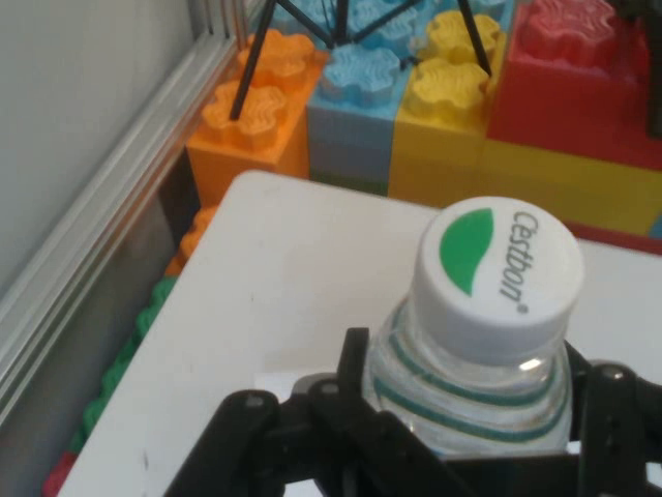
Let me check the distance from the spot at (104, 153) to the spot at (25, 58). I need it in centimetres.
They're about 20.2 cm apart.
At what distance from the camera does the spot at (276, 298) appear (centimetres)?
Estimated at 69.8 cm.
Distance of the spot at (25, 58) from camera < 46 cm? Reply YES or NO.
NO.
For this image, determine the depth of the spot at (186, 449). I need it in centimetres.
It's 59.4 cm away.
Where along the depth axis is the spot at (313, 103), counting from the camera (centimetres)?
I'd estimate 102.0 cm.
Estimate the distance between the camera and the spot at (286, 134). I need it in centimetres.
It's roughly 97.0 cm from the lens.
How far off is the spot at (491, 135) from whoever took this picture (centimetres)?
Close to 98.0 cm.
